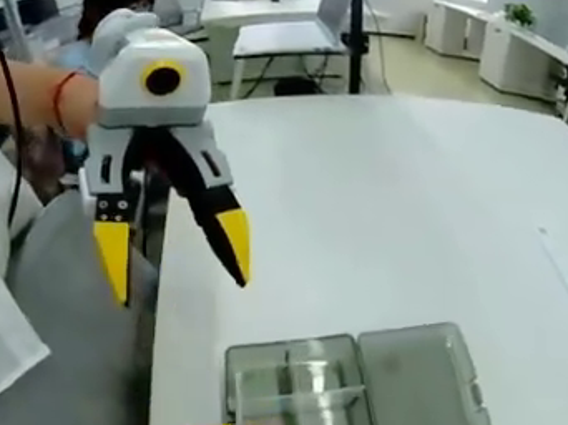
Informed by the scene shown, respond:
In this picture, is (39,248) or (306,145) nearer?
(39,248)

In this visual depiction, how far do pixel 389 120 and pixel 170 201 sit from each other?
483 millimetres

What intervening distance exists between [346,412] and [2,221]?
0.338m

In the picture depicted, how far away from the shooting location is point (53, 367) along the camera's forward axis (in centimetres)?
22.8

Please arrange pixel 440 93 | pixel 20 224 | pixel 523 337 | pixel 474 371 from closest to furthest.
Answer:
pixel 20 224
pixel 474 371
pixel 523 337
pixel 440 93

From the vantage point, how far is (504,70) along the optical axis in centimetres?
294.1

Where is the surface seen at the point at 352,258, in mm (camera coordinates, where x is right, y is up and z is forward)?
(85, -54, 423)

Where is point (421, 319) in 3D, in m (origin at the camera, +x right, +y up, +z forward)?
(0.155, -0.112, 0.356)

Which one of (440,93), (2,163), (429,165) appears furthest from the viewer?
(440,93)

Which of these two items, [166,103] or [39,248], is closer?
[166,103]

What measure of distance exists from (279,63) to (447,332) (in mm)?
2437

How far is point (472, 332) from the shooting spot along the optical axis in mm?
342

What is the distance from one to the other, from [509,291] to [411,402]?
0.229 meters

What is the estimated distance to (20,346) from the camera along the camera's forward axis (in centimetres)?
18.6

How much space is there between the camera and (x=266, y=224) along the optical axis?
467mm

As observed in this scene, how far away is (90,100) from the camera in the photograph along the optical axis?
24.5cm

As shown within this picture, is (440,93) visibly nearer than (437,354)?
No

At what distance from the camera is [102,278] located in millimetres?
323

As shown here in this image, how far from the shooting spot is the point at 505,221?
0.486m

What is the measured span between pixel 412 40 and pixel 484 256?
5.064 metres

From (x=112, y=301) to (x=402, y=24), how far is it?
5.194 meters

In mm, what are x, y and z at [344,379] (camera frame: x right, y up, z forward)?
(60, -152, 298)

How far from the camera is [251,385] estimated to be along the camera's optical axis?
0.975 feet
